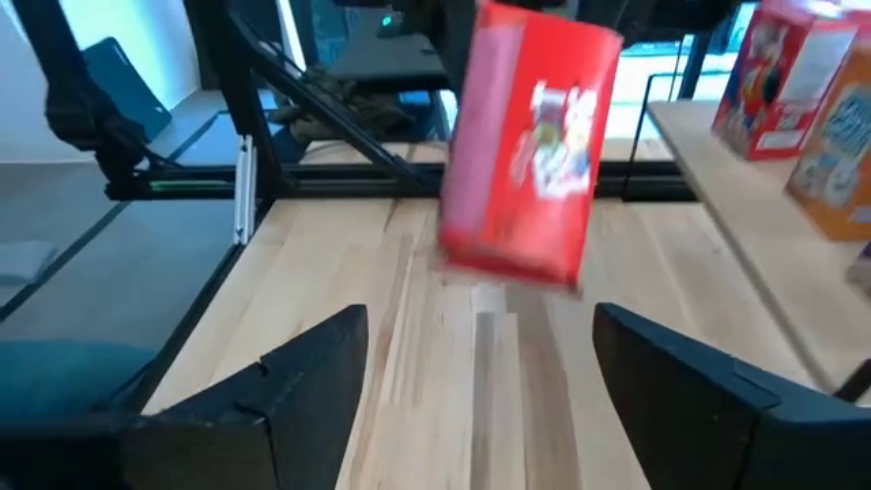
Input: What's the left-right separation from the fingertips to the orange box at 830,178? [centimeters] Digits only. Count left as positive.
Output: -27.7
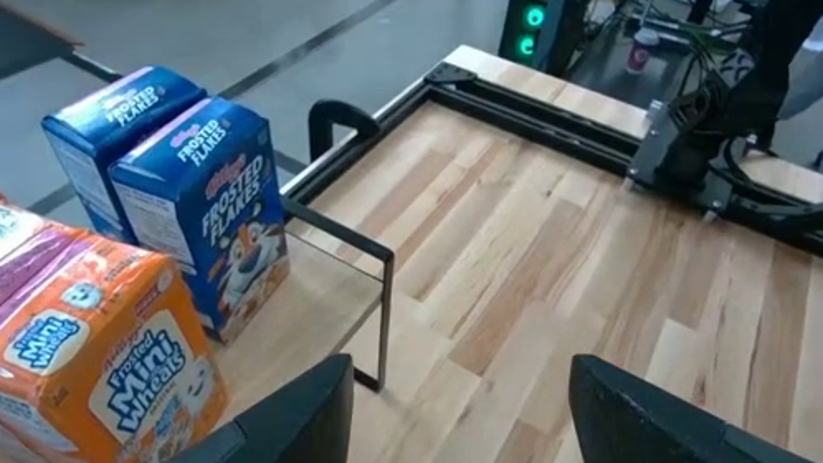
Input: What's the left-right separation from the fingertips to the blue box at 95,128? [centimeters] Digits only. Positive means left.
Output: +16.9
